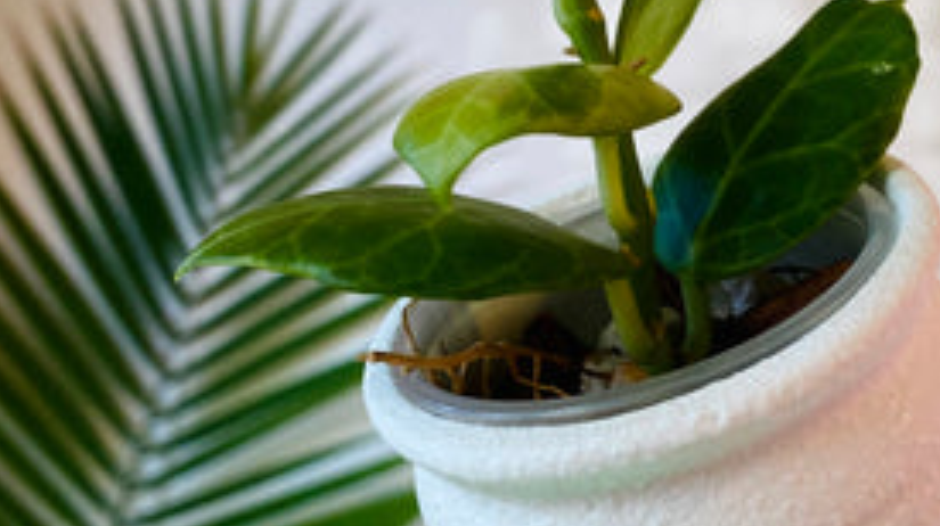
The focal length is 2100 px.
[INFO] length of the pot rim: 7.5 cm
[INFO] the pot rim depth (from camera): 28.6 cm
